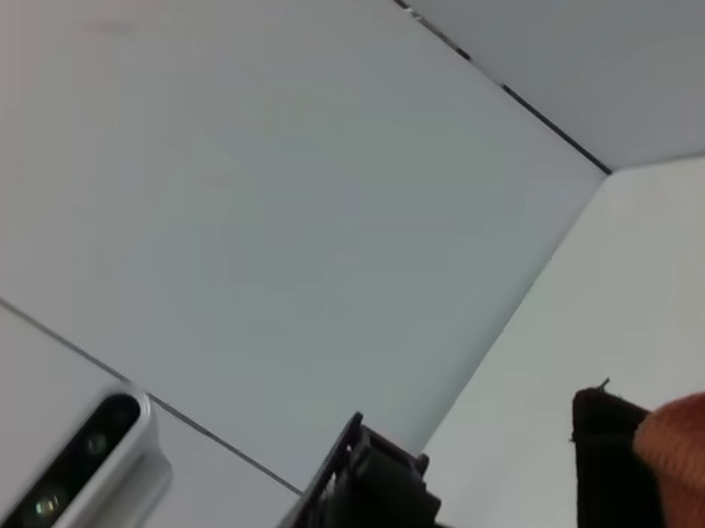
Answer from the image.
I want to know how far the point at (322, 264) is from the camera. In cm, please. 82.5 cm.
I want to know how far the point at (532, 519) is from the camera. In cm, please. 61.9 cm.
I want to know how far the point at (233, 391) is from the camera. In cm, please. 81.2 cm.
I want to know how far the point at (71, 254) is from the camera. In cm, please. 77.3 cm.
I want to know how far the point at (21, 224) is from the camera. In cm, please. 76.3 cm.
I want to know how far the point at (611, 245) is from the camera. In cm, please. 77.1 cm.
